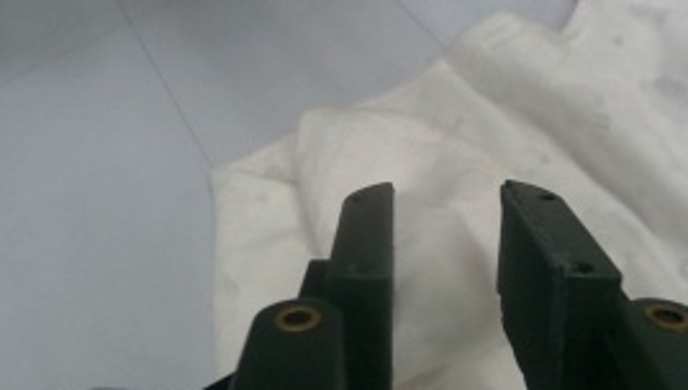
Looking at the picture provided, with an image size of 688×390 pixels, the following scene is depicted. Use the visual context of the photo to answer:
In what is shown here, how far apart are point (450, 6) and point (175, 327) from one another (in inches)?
5.79

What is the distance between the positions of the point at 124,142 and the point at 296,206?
0.07 meters

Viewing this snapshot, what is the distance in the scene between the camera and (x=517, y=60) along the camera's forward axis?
189 millimetres

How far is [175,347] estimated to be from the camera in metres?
0.16

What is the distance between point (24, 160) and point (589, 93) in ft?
0.65

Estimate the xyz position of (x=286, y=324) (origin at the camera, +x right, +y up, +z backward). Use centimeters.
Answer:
(-0.7, -1.6, -7.1)

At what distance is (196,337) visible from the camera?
0.536 ft

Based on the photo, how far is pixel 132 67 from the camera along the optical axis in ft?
0.73

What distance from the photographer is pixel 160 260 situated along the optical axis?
0.585 ft

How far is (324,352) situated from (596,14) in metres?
0.18

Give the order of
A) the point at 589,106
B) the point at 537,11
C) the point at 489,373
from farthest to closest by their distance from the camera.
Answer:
the point at 537,11, the point at 589,106, the point at 489,373

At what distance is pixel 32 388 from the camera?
166 mm

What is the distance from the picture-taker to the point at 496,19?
19.9 cm

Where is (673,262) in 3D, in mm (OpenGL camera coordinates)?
(91, -19, -145)

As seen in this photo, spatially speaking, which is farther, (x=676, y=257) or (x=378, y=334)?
(x=676, y=257)

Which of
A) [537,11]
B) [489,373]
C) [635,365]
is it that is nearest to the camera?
[635,365]

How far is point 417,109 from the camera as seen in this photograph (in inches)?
7.35

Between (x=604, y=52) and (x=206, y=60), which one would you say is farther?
(x=206, y=60)

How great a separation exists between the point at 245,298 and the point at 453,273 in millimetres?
75

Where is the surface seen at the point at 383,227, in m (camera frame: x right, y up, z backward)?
(0.007, -0.005, -0.089)

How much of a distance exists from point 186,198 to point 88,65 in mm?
82

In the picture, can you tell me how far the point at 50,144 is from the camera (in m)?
0.21
